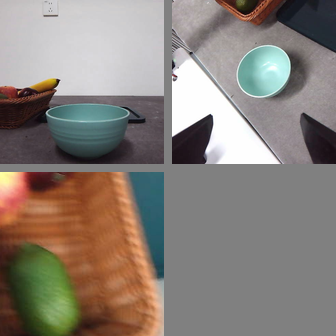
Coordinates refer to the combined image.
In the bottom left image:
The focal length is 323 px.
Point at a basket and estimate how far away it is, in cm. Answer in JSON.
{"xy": [130, 251], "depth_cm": 29.8}
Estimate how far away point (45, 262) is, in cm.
26.4
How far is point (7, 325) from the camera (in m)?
0.290
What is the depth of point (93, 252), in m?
0.337
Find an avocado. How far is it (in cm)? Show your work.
Position in the image: (43, 292)
Endpoints: (14, 305), (69, 281)
Size in pixels = √((69 − 14)² + (305 − 281)²) = 60 px
Physical size ≈ 4.9 cm
Depth = focal length × physical size ÷ size in pixels = 323 × 4.9 ÷ 60 = 26.4 cm
